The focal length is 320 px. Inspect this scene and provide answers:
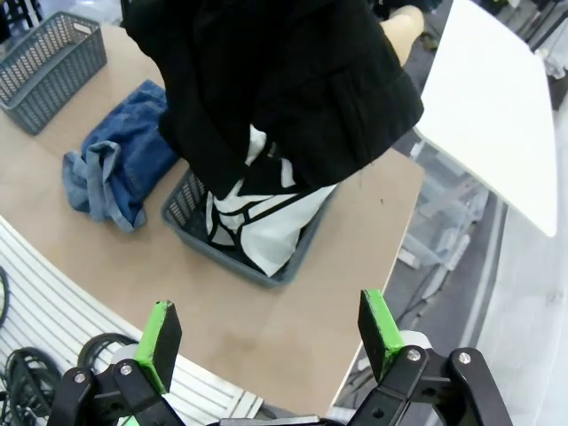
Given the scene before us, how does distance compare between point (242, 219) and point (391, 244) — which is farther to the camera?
point (391, 244)

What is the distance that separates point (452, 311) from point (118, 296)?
64.43 inches

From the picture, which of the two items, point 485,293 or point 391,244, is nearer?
point 391,244

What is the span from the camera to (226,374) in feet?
1.660

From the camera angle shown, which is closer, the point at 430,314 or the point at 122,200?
the point at 122,200

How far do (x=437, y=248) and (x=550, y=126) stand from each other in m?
0.885

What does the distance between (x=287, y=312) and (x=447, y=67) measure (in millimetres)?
935

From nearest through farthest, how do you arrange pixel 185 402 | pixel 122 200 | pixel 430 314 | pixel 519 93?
pixel 122 200, pixel 185 402, pixel 519 93, pixel 430 314

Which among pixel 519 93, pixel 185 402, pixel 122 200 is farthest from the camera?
pixel 519 93

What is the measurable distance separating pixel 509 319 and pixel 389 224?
1239mm

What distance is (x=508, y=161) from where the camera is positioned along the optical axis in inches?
31.58

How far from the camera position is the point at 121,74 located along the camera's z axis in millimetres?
676

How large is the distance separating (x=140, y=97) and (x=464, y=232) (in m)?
1.738

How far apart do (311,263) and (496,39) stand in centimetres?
138.9

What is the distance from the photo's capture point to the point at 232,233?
552mm

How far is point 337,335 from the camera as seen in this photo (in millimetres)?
558

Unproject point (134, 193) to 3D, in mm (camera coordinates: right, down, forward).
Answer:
(-271, -50, 543)

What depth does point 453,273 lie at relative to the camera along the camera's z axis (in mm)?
1624

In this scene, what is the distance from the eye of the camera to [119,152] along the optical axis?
0.511m

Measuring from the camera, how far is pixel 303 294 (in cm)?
57.4

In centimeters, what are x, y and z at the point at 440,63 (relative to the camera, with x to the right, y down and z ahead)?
(52.2, -52.4, 90.0)

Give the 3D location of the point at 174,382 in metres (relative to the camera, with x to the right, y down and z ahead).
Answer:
(-0.235, 0.348, 0.607)

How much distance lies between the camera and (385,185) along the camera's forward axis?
67.7cm
